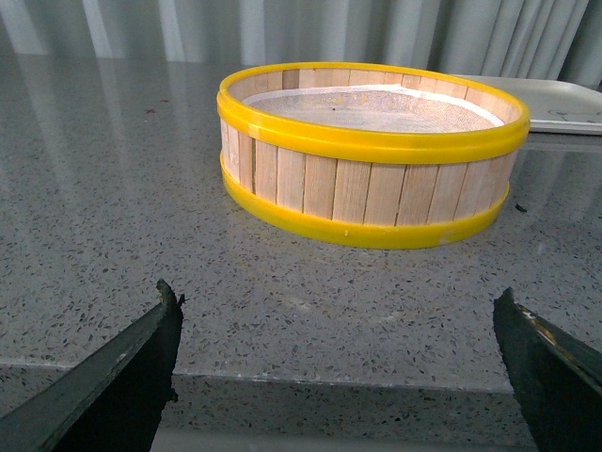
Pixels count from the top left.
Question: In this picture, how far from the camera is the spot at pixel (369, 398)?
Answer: 146 mm.

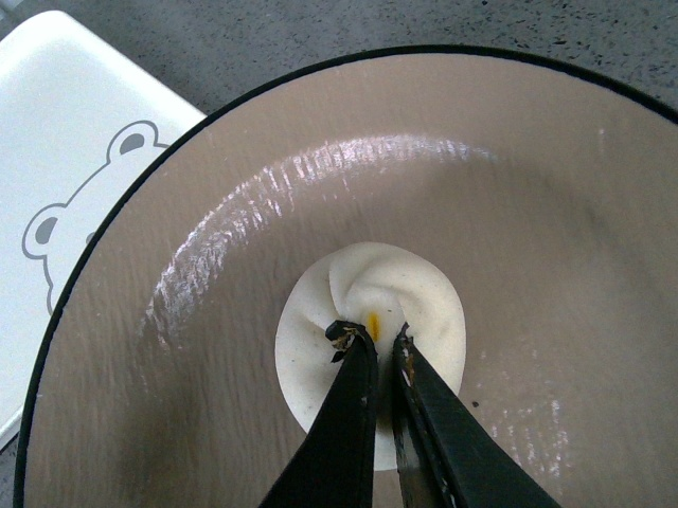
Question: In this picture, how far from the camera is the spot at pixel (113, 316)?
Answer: 150 mm.

